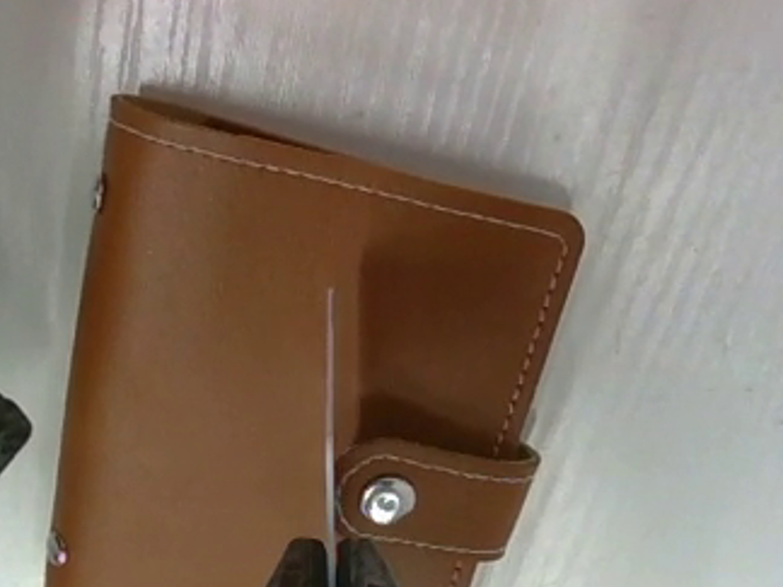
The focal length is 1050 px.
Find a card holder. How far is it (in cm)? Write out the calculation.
Position in the image: (242, 390)
Opposite edges: (73, 354), (536, 457)
Size in the image = √((536 - 73)² + (457 - 354)²) = 474 px
True size ≈ 8.5 cm
Distance from the camera = focal length · true size / size in the image = 1050 · 8.5 / 474 = 18.8 cm
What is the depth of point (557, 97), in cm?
16.8
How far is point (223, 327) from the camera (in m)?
0.180
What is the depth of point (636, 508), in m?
0.199
